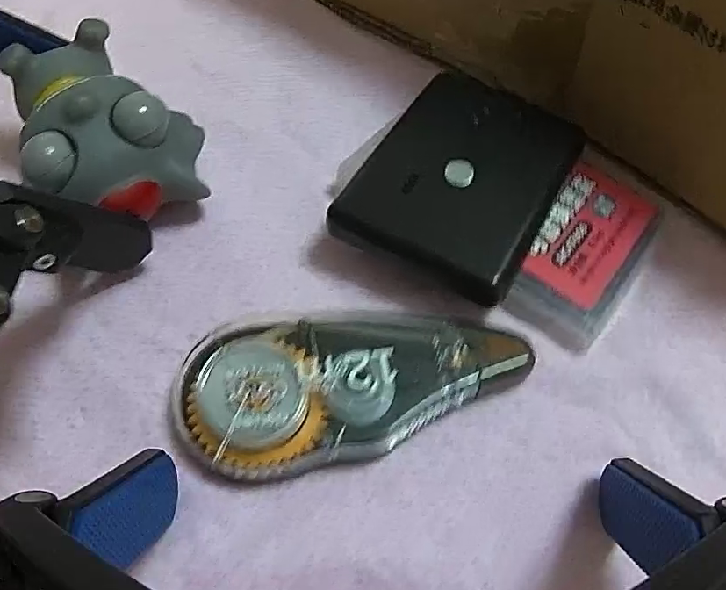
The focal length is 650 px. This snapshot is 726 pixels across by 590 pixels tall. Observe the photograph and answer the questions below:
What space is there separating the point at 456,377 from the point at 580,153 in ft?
0.30

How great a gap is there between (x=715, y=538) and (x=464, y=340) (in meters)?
0.09

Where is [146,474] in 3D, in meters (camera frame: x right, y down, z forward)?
(-0.042, 0.034, 0.118)

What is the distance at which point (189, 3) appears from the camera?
25.1 cm

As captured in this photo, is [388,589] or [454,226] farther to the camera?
[454,226]

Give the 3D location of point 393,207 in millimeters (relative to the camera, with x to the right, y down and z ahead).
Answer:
(8, -23, 169)

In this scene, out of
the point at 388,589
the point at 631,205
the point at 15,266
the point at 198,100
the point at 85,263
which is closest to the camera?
the point at 15,266

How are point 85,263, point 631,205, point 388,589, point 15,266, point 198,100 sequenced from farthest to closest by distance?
point 198,100 > point 631,205 > point 85,263 > point 388,589 > point 15,266

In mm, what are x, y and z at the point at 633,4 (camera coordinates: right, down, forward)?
(71, -78, 152)

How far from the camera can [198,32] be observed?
240 millimetres

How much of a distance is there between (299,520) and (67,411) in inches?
2.74

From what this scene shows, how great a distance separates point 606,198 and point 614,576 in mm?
106

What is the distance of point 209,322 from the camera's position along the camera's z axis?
0.570 feet

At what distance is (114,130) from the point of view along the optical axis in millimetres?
158

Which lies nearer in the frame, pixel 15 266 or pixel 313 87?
pixel 15 266

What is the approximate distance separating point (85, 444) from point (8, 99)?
0.493 ft

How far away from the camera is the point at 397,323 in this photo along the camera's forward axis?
0.16 m

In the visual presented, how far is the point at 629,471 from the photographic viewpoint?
12.2cm

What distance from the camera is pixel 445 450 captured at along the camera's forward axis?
15.4cm

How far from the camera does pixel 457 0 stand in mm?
198

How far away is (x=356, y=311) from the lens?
17.2 centimetres

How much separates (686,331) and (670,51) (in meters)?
0.08

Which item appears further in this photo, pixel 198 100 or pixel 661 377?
pixel 198 100
